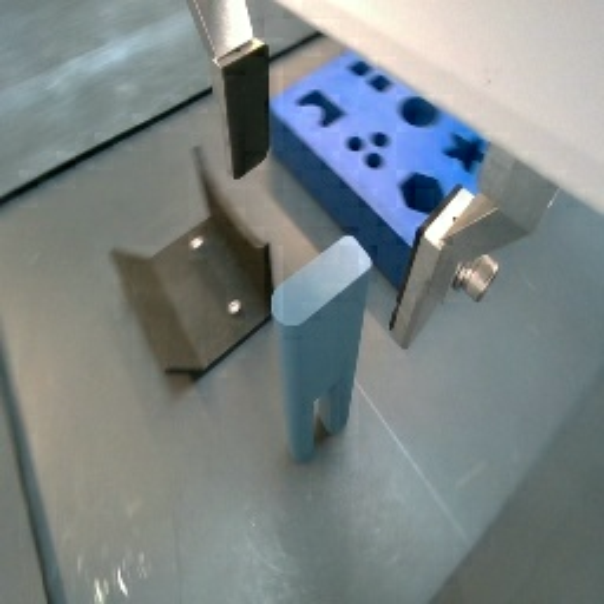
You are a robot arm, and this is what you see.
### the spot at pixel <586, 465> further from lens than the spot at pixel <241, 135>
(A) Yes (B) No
(A)

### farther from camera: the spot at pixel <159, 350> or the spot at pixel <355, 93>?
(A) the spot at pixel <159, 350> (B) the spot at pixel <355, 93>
(B)

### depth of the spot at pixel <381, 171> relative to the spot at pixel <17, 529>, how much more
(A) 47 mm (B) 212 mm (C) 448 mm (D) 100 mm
(D)

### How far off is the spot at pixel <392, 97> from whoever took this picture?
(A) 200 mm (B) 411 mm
(B)

